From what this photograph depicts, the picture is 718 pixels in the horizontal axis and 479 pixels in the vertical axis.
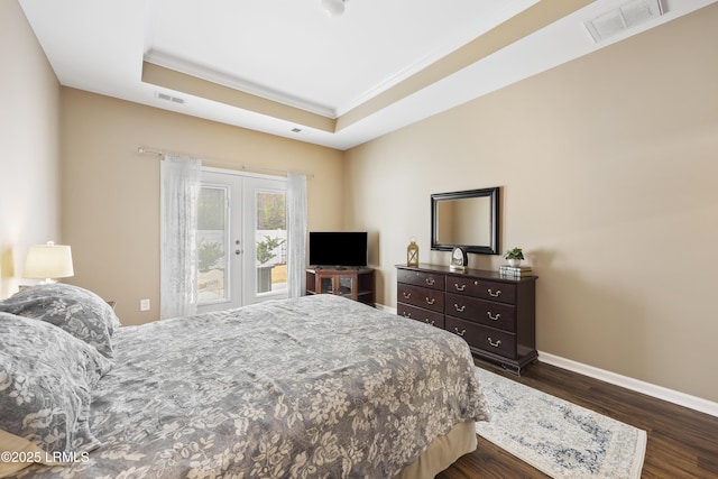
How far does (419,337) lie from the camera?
171 cm

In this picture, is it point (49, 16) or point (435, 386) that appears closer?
point (435, 386)

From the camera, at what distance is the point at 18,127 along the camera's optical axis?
80.9 inches

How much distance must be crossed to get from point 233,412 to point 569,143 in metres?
3.26

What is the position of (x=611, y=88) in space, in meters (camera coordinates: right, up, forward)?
(2.10, 1.26, 2.50)

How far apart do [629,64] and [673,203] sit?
1.16 meters

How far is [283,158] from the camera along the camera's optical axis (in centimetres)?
463

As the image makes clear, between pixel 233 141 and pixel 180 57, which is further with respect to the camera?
pixel 233 141

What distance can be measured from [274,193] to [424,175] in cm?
226

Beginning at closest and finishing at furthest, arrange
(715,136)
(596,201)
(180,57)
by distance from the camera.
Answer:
(715,136)
(596,201)
(180,57)

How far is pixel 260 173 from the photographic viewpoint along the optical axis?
14.5 feet

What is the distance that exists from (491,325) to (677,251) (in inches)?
57.2

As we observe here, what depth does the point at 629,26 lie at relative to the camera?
2.24 meters

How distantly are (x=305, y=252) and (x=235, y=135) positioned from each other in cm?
200

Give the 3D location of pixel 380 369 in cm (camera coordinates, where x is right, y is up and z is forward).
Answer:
(10, -59, 137)

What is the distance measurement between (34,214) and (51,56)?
1.39m

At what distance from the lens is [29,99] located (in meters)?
2.23

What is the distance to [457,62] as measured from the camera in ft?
9.19

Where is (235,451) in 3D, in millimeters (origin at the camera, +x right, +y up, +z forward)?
(-372, -636, 901)

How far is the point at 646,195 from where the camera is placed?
7.69 ft

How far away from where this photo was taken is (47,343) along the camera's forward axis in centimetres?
109

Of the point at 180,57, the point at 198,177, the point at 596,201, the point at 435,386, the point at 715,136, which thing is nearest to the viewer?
the point at 435,386

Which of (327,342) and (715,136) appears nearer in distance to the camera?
(327,342)
